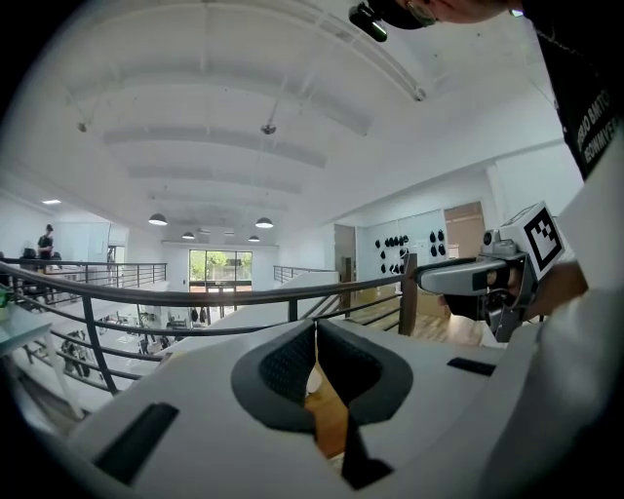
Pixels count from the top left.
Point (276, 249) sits 7.16 m from the camera.
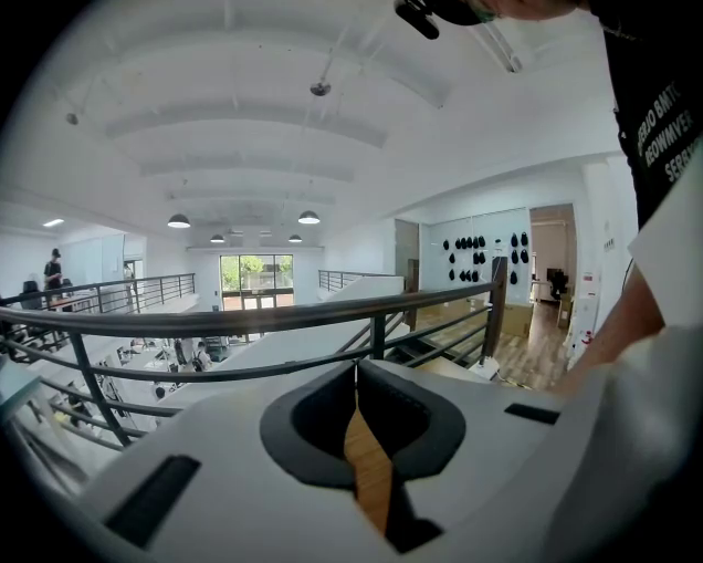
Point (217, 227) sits 5.33 m from the camera.
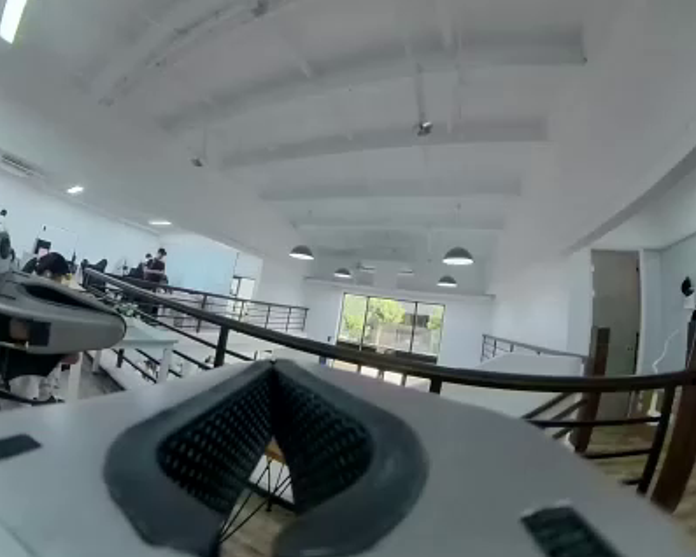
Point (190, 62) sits 2.00 m from the camera.
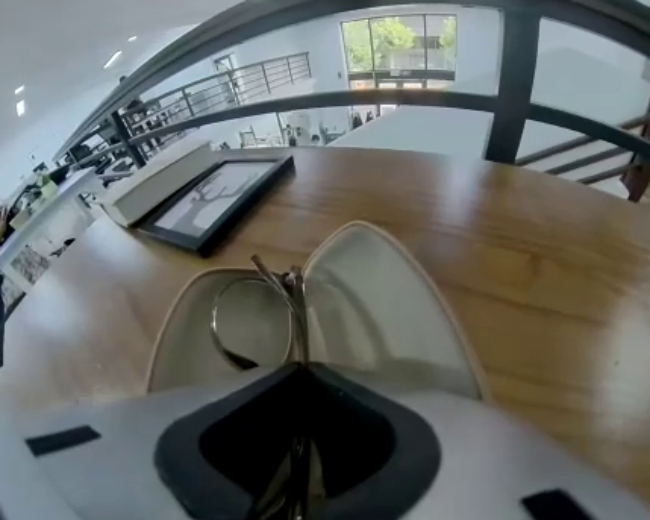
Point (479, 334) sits 0.13 m from the camera.
